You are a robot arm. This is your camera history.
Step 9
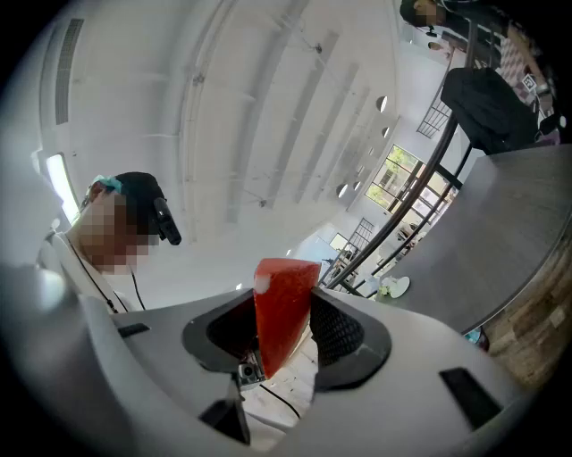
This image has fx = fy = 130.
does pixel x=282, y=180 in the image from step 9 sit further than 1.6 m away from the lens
Yes
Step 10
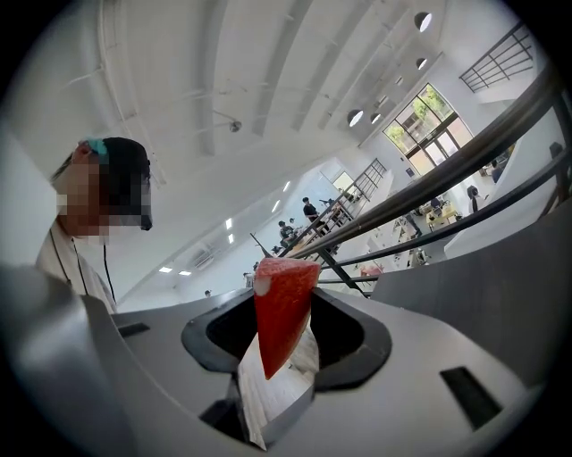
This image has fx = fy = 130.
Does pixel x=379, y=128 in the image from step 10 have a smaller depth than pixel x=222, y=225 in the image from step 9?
No
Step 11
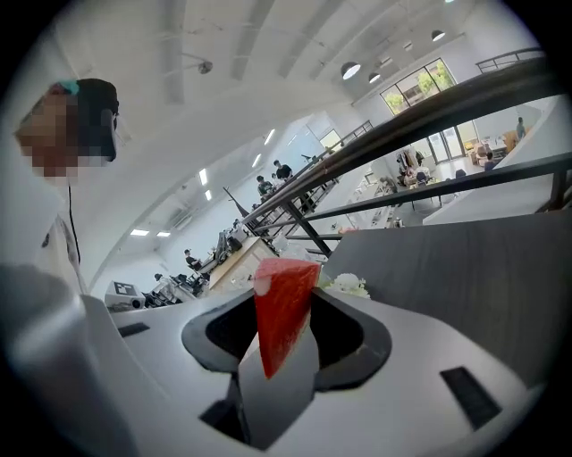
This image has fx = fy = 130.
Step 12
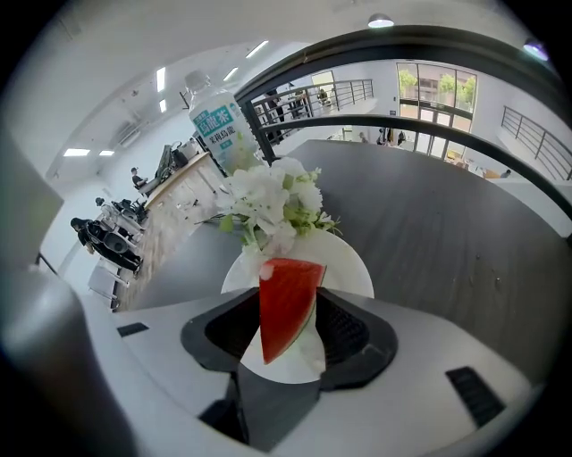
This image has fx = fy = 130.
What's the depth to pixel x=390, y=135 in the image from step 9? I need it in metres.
4.78 m
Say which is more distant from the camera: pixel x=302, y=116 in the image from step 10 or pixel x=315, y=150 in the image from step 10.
Pixel x=315, y=150 in the image from step 10
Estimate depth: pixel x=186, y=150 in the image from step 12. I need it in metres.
1.41 m
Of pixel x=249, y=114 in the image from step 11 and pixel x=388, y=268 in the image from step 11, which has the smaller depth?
Pixel x=388, y=268 in the image from step 11
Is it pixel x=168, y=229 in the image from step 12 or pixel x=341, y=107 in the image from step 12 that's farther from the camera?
Pixel x=341, y=107 in the image from step 12
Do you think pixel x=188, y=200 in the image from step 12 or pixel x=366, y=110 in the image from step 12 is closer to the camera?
Pixel x=188, y=200 in the image from step 12
